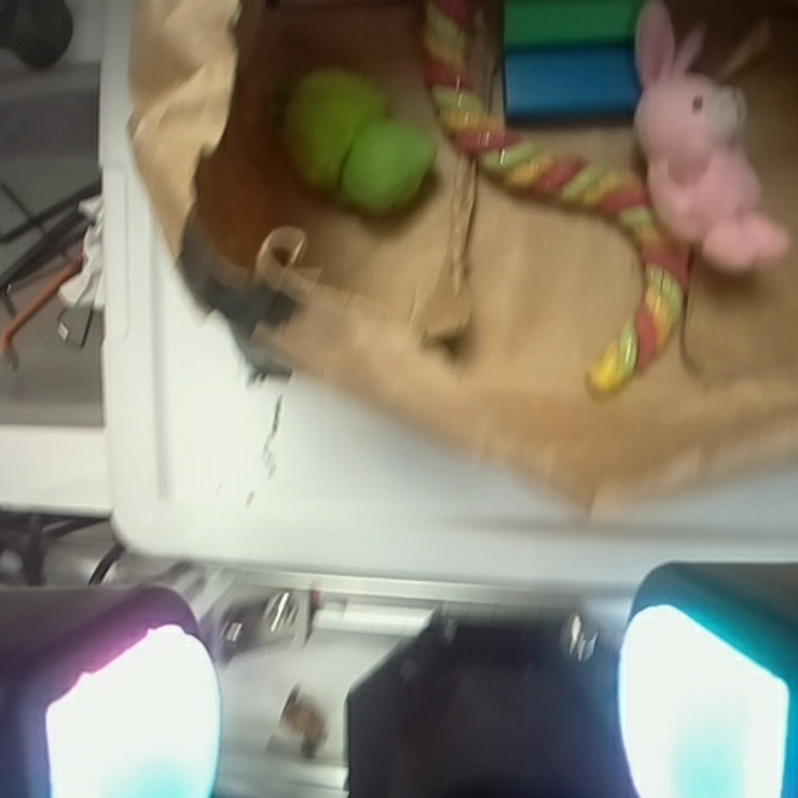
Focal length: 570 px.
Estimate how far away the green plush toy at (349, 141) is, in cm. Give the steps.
Actual span ≈ 6.6 cm
Endpoints: (294, 87), (411, 201)
Span in pixels = √((411 - 294)² + (201 - 87)²) = 163 px
Depth = focal length · actual span / span in pixels = 570 · 6.6 / 163 = 23.1 cm
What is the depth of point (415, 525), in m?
0.278
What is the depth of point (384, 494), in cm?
28.0
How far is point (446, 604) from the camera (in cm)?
27.9
